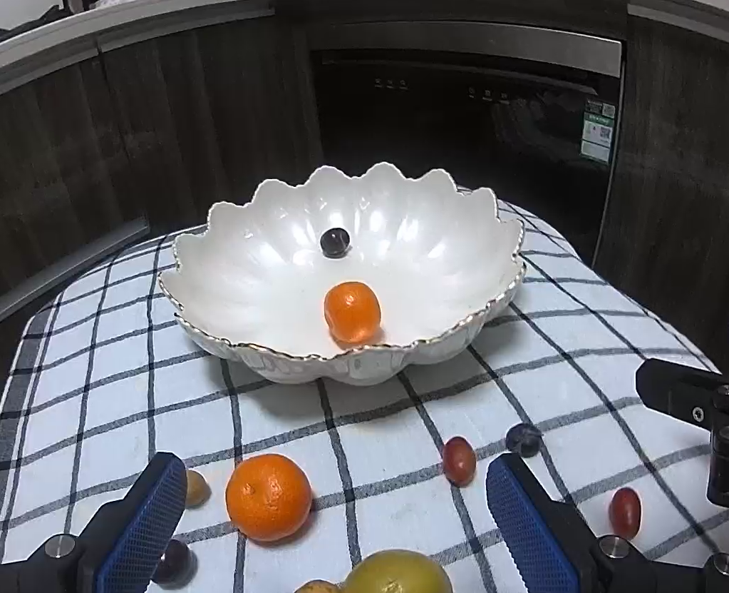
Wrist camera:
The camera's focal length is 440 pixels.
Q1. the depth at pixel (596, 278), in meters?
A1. I'd estimate 0.375 meters.

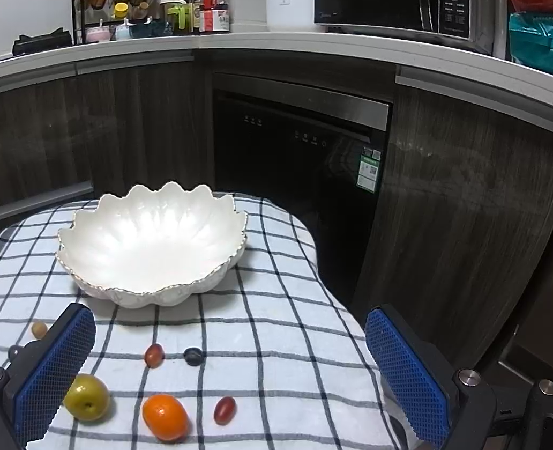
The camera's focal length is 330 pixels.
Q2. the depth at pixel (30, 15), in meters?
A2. I'd estimate 0.834 meters.

